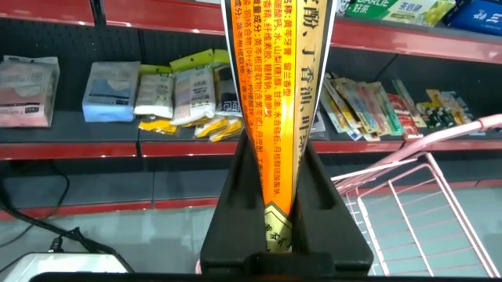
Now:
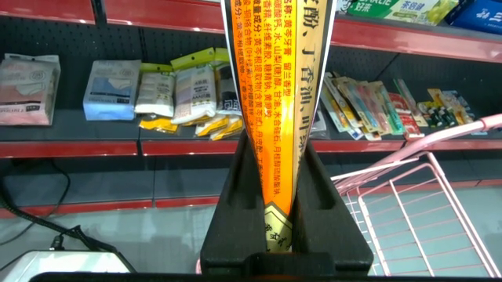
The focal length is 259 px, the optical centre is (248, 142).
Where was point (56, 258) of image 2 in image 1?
[55, 260]
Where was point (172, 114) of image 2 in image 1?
[172, 116]
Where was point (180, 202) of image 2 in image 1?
[180, 203]
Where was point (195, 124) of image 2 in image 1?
[194, 126]
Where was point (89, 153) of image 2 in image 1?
[88, 154]
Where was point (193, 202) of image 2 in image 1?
[192, 203]
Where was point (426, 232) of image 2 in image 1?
[425, 232]
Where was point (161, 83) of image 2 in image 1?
[161, 84]
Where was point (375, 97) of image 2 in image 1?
[374, 98]
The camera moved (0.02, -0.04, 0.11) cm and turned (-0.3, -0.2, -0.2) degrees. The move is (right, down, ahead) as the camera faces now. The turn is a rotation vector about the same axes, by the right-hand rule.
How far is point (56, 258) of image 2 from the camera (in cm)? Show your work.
Match in image 1: (55, 260)
Lens distortion: small
Corrected for the turn = (55, 260) rotated by (0.3, 0.2, 0.2) degrees = (56, 257)
Disparity in y = 257 - 258 = -1 px, too small to triangulate
Estimated depth ~ 80.5 cm
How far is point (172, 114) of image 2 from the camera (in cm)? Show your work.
Match in image 1: (172, 116)
Lens distortion: small
Corrected for the turn = (172, 116) rotated by (0.3, 0.2, 0.2) degrees = (173, 114)
Disparity in x = 173 - 172 = 1 px, too small to triangulate
Estimated depth ~ 70.5 cm
